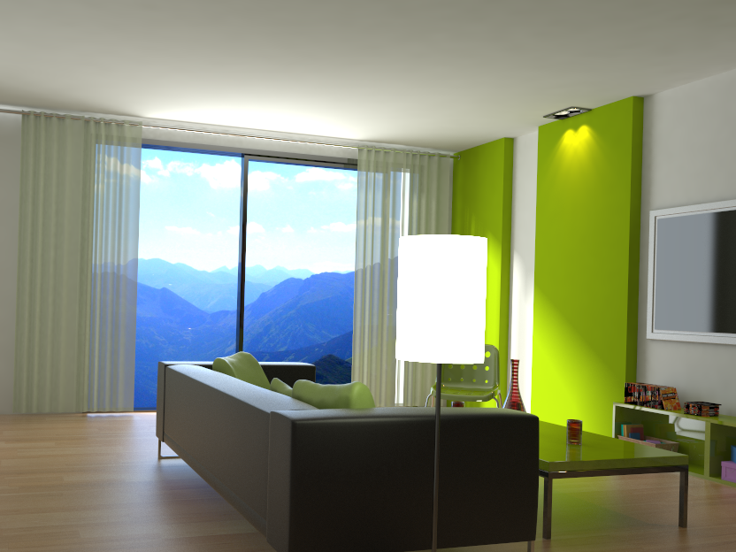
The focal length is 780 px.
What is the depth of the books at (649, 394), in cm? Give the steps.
Endpoints: (624, 393), (678, 400)
Physical span ≈ 38.0 cm
Apparent span = √((678 - 624)² + (400 - 393)²) = 54 px
Depth = focal length · physical span / apparent span = 780 · 38.0 / 54 = 548.9 cm
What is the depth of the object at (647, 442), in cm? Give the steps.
Endpoints: (616, 436), (678, 449)
Physical span ≈ 44.5 cm
Apparent span = √((678 - 616)² + (449 - 436)²) = 63 px
Depth = focal length · physical span / apparent span = 780 · 44.5 / 63 = 551.0 cm
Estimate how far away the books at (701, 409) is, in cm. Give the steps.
Endpoints: (683, 407), (719, 410)
Physical span ≈ 23.6 cm
Apparent span = √((719 - 683)² + (410 - 407)²) = 36 px
Depth = focal length · physical span / apparent span = 780 · 23.6 / 36 = 511.3 cm
